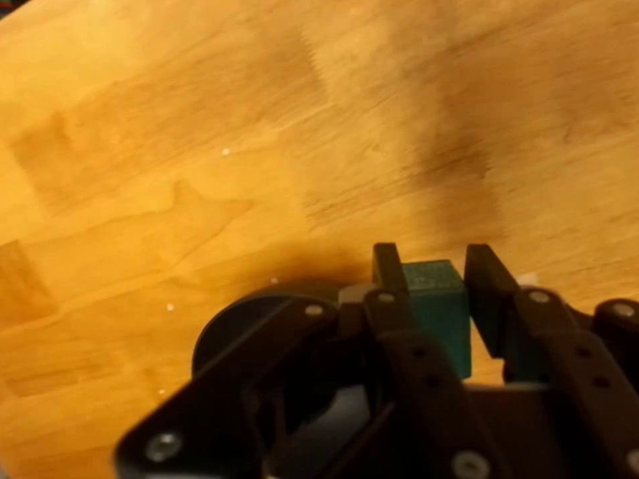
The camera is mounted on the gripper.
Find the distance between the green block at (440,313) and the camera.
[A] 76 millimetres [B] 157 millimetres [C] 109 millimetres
[B]
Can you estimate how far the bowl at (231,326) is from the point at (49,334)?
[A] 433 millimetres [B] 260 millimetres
[B]
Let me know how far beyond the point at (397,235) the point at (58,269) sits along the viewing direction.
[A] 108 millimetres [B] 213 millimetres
[A]
